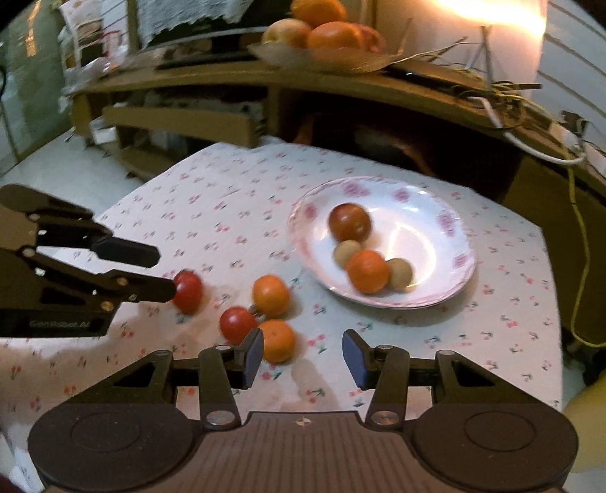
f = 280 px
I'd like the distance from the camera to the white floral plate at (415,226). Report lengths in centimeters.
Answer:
about 29.1 centimeters
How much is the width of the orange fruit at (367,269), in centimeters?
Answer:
about 3.2 centimeters
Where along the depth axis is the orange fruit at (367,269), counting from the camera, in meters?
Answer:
about 0.213 meters
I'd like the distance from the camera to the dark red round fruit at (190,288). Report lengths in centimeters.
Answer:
about 21.8 centimeters
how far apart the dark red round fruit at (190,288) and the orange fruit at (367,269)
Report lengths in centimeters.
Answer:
about 14.4 centimeters
